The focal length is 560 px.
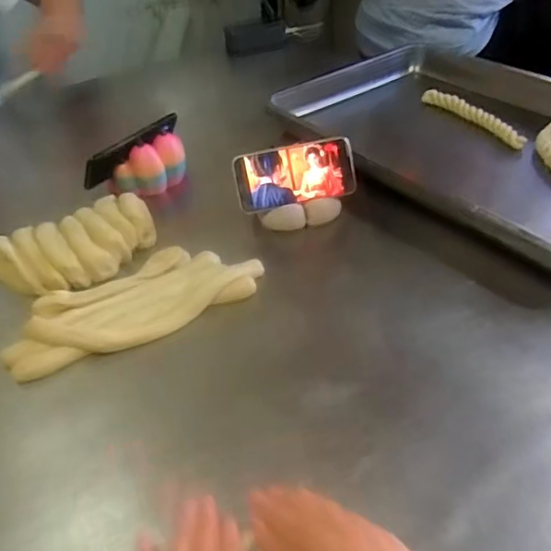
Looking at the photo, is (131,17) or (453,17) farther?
(131,17)

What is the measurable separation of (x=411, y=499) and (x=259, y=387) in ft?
0.535

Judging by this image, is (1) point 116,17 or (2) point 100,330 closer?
(2) point 100,330

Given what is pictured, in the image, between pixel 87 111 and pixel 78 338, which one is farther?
pixel 87 111

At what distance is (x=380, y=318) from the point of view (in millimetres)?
593

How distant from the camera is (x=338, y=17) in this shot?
5.992 feet

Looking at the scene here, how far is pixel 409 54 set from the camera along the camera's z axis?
1.078 metres

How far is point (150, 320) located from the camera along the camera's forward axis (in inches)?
23.32

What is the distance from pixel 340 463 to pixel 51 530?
0.232m

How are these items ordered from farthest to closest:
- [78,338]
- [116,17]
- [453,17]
[116,17] → [453,17] → [78,338]

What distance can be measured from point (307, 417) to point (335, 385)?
44 mm

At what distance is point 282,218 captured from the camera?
719 millimetres

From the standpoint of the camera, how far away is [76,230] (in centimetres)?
67.5

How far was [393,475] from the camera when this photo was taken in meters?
0.452

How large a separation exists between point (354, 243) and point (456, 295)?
0.158m

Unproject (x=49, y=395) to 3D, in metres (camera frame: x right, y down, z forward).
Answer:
(-0.215, 0.114, 0.531)

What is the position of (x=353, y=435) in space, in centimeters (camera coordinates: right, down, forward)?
(6.7, 13.8, 48.0)

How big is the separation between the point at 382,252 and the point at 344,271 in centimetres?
6.6

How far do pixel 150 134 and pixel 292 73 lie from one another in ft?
1.877

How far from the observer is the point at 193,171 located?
865 millimetres

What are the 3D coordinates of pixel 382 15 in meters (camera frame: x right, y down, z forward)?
(0.267, -0.647, 1.372)

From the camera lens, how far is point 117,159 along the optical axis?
0.759m

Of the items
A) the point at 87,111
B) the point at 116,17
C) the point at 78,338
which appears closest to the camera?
the point at 78,338
